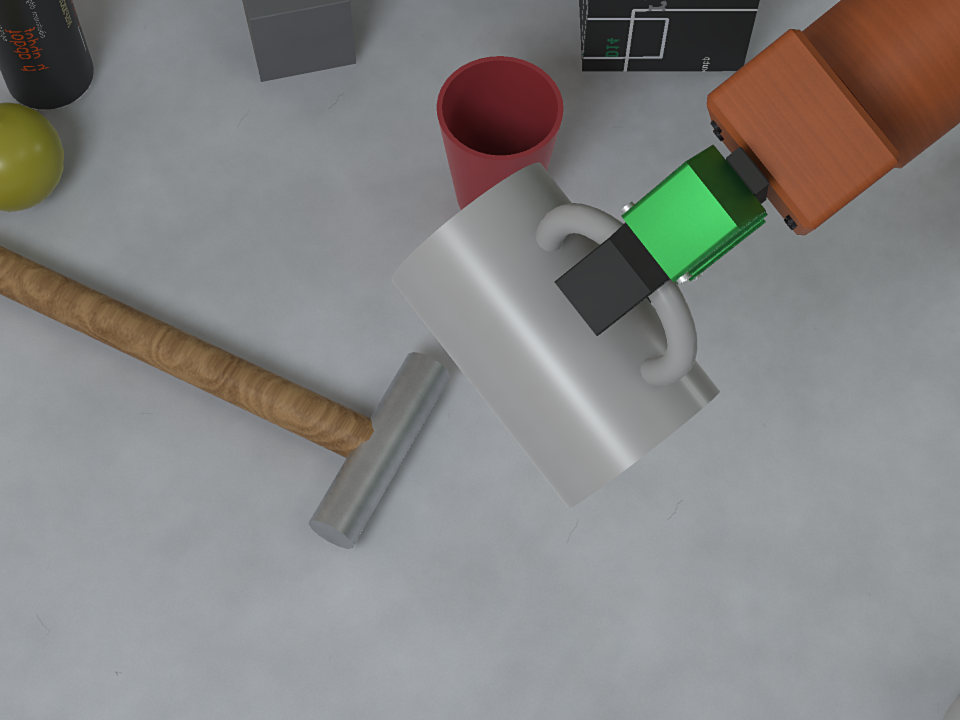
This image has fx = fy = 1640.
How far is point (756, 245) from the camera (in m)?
0.95
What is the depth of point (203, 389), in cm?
89.7
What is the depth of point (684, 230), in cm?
49.4
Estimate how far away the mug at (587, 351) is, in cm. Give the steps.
Actual span ~ 10.3 cm
Opposite edges: (471, 202), (659, 443)
Span in the image = sqrt((659 - 471)**2 + (443 - 202)**2) = 306 px
Depth = focal length * actual span / span in the image = 1640 * 10.3 / 306 = 55.2 cm
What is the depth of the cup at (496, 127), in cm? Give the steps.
Actual span ~ 6.9 cm
Opposite edges: (443, 140), (562, 112)
Span in the image = sqrt((562 - 443)**2 + (140 - 112)**2) = 122 px
Depth = focal length * actual span / span in the image = 1640 * 6.9 / 122 = 92.8 cm
